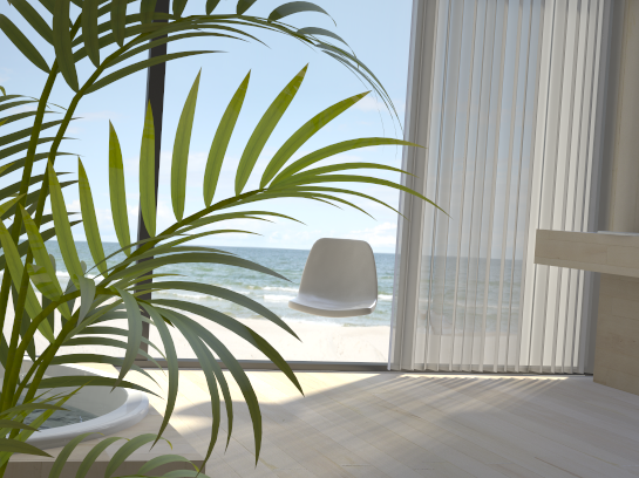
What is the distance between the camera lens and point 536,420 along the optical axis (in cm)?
435

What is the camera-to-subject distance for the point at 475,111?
17.4 feet

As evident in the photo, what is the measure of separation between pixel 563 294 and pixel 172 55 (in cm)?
474

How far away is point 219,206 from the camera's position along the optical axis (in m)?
1.08

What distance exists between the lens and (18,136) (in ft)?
4.29

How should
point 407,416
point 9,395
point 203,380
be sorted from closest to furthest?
point 9,395 → point 407,416 → point 203,380

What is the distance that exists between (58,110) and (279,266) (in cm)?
397

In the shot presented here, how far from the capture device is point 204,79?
15.2 m

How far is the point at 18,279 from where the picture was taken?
1.08 meters

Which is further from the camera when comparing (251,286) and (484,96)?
(251,286)

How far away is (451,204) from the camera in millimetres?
5308

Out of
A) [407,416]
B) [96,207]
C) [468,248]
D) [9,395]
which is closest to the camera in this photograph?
[9,395]

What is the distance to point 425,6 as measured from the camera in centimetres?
515

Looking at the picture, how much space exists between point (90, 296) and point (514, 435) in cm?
340

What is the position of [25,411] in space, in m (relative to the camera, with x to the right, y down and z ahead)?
(-0.28, 0.17, 0.98)

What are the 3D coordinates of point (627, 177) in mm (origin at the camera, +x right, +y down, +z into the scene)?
(1598, -322, 5563)

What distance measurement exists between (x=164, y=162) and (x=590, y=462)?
12042mm

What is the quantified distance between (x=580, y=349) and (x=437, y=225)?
3.42ft

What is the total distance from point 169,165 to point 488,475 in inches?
481

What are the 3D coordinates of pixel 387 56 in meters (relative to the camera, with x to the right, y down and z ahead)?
(1.00, -2.71, 15.53)

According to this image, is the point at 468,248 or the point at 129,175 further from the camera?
the point at 129,175

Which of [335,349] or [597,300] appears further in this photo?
[335,349]

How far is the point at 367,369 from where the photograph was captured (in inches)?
207
